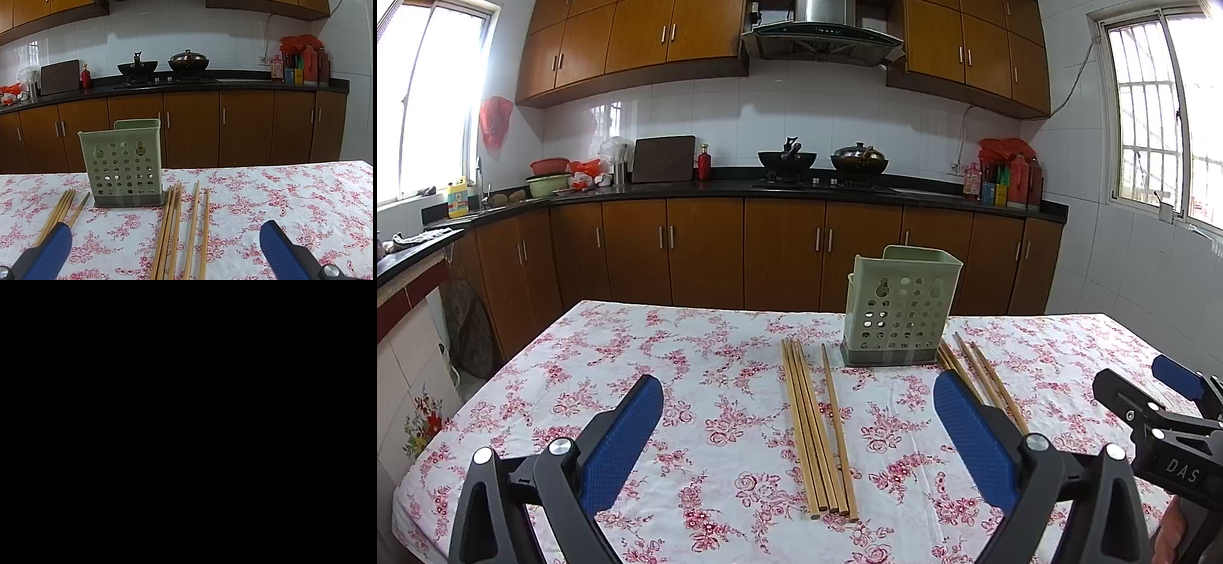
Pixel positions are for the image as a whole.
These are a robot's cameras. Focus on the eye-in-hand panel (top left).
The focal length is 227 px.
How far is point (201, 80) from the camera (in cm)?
163.4
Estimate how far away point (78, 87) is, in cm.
189.6
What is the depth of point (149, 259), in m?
0.28
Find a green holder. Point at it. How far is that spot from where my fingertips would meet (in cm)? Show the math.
Where the fingertips would meet: at (168, 224), depth ≈ 12.9 cm
Green holder: at (122, 164), depth ≈ 36.9 cm
Ahead = object depth - fingertip depth = 36.9 - 12.9 = 24.0 cm
Right of the fingertips ≈ -7.5 cm
Down from the fingertips ≈ -3.1 cm
Distance = √(ahead² + right² + down²) = √(24.0² + (-7.5)² + (-3.1)²) = 25.3 cm
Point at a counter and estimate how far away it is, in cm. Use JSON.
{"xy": [334, 216], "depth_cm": 31.5}
